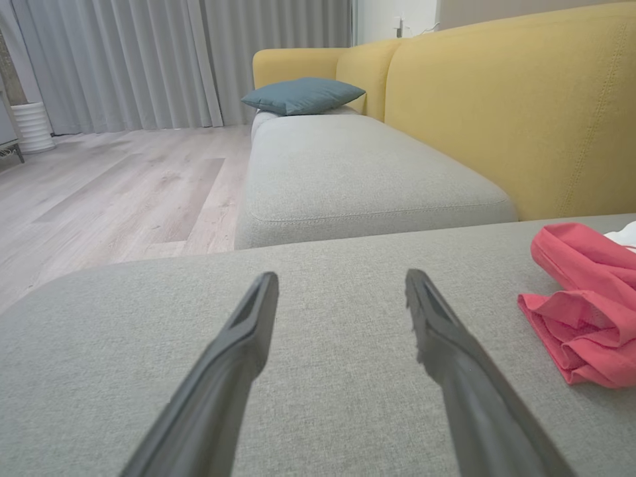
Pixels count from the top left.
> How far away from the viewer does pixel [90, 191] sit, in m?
Its depth is about 1.791 m.
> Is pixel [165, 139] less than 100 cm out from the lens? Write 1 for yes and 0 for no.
0
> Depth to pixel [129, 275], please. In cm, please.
I'd estimate 37.7 cm.
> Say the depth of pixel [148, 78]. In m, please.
3.271 m or so.
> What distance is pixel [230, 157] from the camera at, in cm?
233.3 cm.
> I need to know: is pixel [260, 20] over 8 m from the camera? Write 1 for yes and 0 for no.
0
